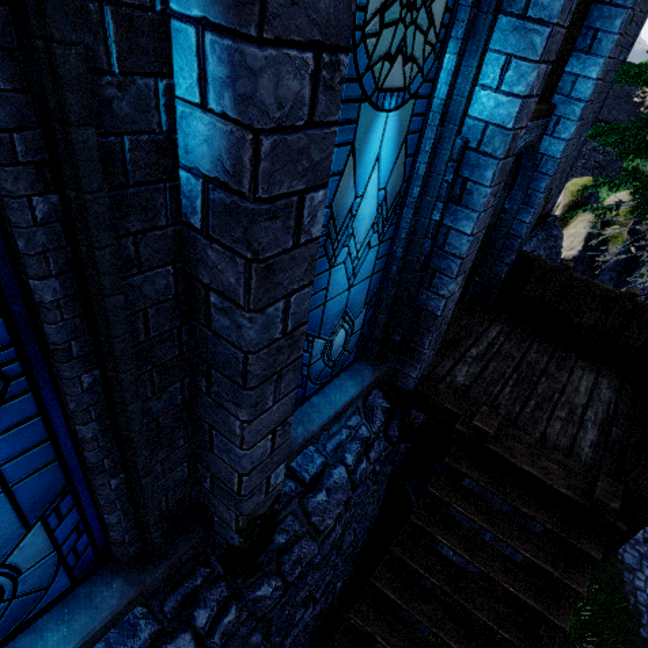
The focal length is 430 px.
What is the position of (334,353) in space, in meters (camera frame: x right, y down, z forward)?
(0.12, 0.30, 4.19)

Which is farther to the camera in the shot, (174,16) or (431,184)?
(431,184)

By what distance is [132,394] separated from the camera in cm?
202

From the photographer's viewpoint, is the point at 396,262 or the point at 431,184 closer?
the point at 431,184

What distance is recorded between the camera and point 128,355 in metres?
1.90

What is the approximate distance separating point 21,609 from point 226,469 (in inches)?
49.1

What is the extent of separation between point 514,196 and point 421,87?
3816mm

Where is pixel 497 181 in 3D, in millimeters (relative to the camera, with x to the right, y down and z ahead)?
(1632, -1314, 4050)

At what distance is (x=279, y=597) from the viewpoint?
3.99 m

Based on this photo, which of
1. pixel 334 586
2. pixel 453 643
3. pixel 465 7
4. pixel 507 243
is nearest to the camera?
pixel 465 7

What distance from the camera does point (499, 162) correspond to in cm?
386

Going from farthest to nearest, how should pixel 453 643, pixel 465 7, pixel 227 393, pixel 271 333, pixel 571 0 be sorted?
pixel 453 643 > pixel 571 0 > pixel 465 7 > pixel 227 393 > pixel 271 333

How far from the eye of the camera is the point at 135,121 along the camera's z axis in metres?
1.61

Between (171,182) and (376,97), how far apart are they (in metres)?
1.60

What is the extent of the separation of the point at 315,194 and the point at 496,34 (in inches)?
109

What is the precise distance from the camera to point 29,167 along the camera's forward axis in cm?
141

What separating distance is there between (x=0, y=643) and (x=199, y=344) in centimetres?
195

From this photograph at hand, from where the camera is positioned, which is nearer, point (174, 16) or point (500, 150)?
point (174, 16)

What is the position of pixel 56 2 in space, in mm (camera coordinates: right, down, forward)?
(-662, -798, 1199)

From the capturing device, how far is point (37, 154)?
1.41m

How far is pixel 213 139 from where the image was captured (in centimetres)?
165

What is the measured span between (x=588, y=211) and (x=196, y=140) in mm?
9439

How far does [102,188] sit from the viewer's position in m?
1.50
